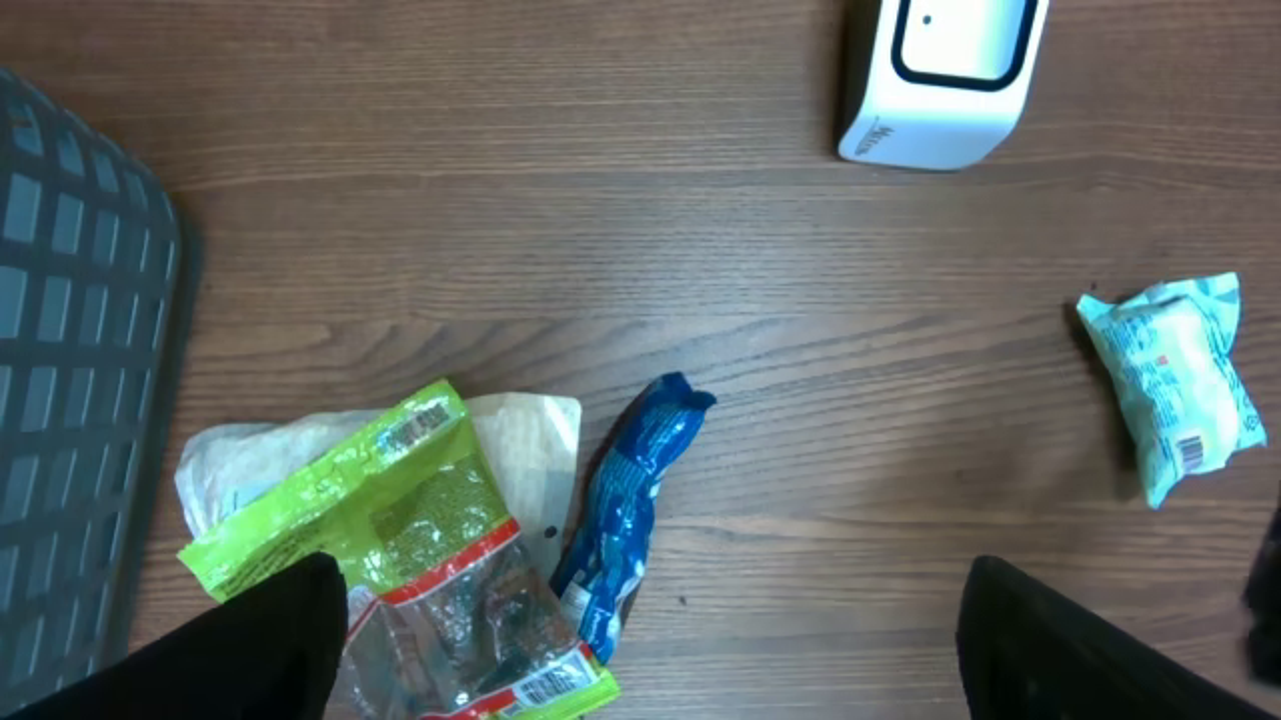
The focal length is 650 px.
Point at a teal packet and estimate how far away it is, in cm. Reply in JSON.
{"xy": [1177, 385], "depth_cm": 36.7}
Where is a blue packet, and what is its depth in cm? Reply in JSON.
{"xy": [629, 501], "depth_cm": 35.0}
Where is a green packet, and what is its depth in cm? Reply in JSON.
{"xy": [381, 511], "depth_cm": 31.6}
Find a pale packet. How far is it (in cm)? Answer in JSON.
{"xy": [525, 445], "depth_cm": 37.5}
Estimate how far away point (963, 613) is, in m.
0.085
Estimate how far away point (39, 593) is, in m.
0.276
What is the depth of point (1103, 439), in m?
0.409
